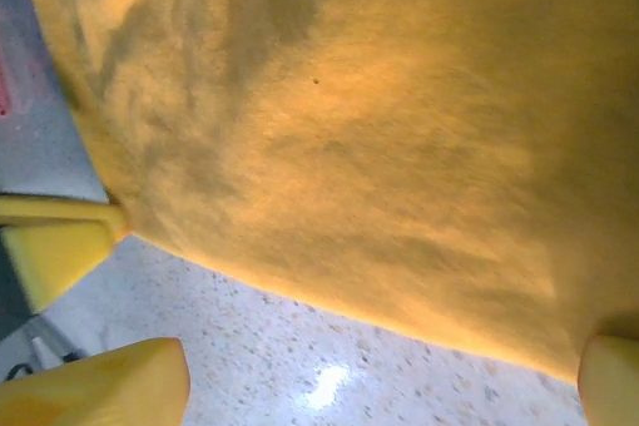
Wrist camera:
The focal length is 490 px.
> To point the jaws dead-on at the yellow cloth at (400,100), how much should they move horizontally and vertically in the end effector's frame? Use metres. Reply in plain English.
Move 0.004 m to the right and 0.041 m up to align with the yellow cloth.
> Along the gripper's pointing direction, would the yellow cloth lie beyond a 0.08 m advance? Write 1 for yes and 0 for no.
0
